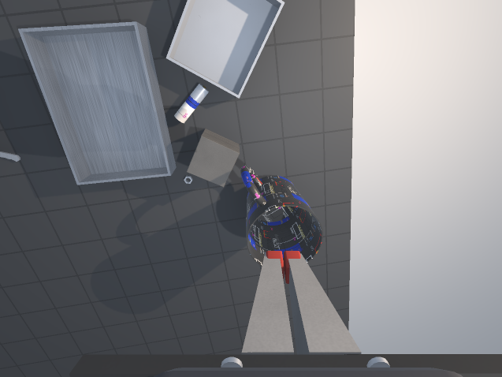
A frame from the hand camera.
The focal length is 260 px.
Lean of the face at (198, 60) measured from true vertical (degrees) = 90
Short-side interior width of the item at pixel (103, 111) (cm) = 10.6
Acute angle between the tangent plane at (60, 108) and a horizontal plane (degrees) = 90
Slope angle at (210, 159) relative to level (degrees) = 0
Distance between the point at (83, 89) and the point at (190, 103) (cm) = 12.3
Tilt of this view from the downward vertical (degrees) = 23
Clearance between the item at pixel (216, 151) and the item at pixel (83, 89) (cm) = 2.3
